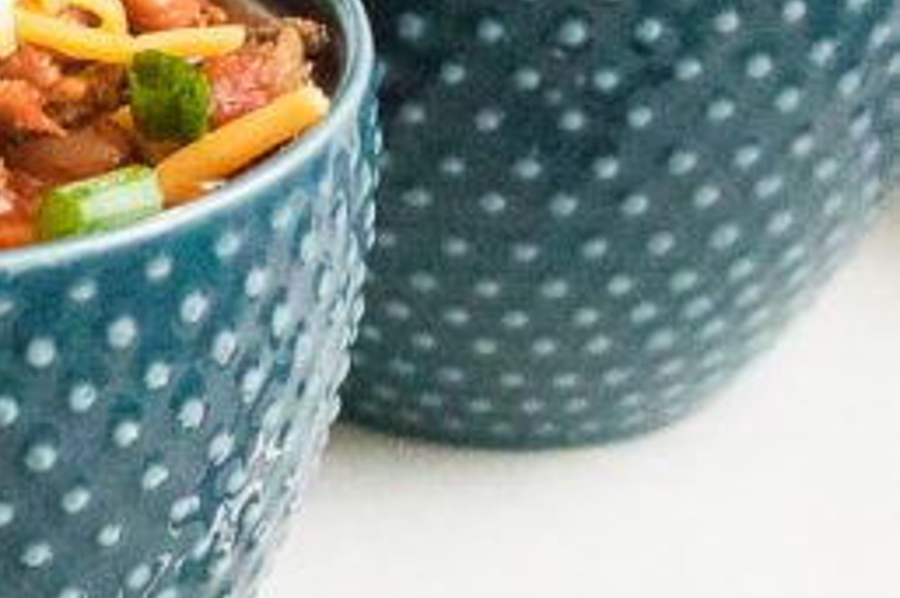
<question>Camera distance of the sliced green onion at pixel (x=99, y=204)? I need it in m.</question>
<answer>0.470 m.</answer>
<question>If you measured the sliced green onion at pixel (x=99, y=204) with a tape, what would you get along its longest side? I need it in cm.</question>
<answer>1.3 cm.</answer>
